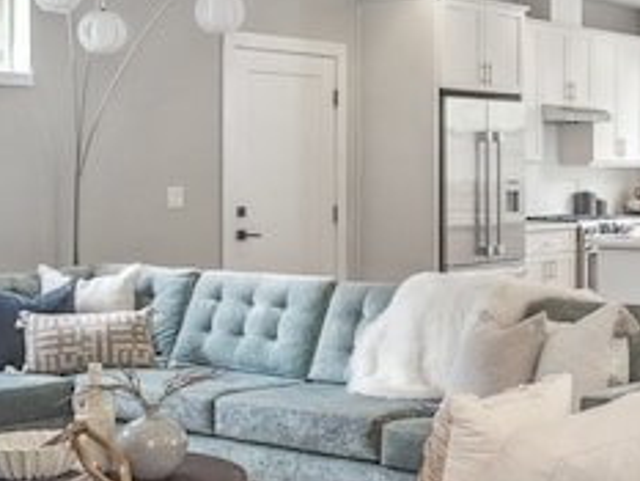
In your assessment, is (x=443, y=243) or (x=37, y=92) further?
(x=443, y=243)

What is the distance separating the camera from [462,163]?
785 centimetres

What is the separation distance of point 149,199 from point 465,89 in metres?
2.24

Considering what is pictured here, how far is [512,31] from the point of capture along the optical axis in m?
8.42

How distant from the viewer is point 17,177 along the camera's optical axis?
20.5 feet

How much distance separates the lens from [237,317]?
18.2ft

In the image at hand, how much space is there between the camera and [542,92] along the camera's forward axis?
9088 mm

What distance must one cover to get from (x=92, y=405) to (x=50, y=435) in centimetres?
15

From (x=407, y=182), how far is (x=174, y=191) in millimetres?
1579

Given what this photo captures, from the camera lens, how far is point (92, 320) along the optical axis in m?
5.53

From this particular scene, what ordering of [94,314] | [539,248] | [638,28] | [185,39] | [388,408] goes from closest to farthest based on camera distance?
[388,408] → [94,314] → [185,39] → [539,248] → [638,28]

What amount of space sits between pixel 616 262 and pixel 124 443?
4.10 m

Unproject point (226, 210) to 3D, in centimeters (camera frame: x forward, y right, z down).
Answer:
(723, -52, -17)

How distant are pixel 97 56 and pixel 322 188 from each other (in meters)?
1.79

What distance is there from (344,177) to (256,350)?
2731mm

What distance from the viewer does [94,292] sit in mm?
5735

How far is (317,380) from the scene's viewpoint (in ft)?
16.8

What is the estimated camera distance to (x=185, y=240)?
705cm

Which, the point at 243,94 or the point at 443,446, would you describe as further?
the point at 243,94

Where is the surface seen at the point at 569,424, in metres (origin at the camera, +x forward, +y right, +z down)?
(2.41, 0.48, 0.35)

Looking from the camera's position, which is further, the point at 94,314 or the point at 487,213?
the point at 487,213

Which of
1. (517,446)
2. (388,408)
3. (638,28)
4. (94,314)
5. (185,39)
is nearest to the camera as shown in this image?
(517,446)

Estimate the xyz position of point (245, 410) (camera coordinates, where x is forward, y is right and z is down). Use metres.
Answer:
(4.80, -0.28, 0.64)
